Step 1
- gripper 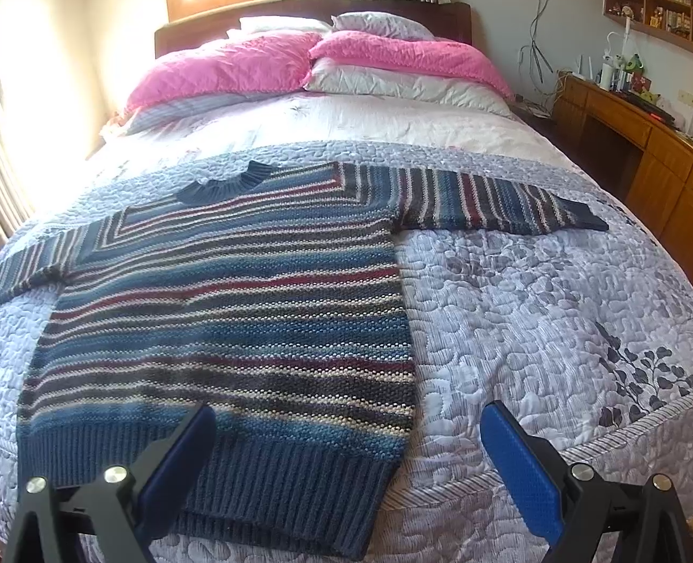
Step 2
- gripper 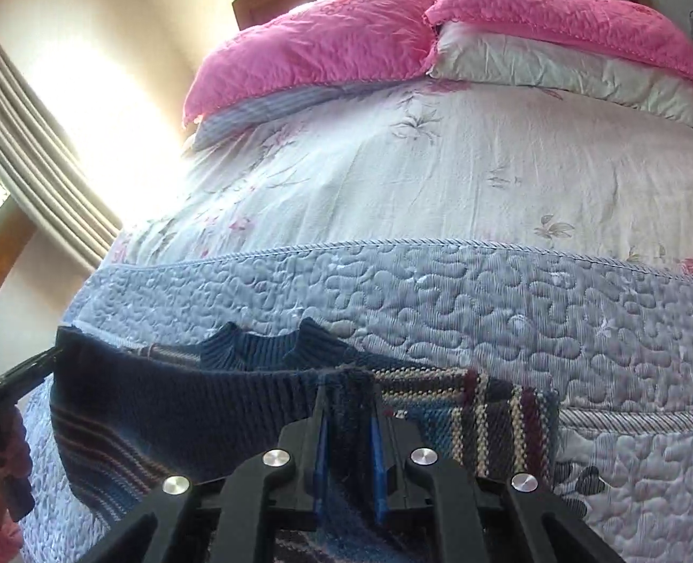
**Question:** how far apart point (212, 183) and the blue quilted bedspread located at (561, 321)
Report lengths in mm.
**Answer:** approx. 657 mm

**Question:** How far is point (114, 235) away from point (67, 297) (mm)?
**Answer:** approx. 339 mm

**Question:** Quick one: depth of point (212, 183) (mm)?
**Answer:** approx. 632 mm

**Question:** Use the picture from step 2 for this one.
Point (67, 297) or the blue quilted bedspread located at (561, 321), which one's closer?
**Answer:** the blue quilted bedspread located at (561, 321)

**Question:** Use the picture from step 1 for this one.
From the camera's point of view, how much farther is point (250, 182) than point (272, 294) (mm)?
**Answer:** approx. 193 mm

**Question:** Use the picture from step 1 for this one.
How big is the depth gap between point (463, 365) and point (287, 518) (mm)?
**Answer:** approx. 82 mm

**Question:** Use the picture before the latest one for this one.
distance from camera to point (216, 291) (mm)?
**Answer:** approx. 355 mm

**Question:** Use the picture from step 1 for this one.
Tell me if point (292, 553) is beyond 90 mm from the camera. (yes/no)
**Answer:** yes

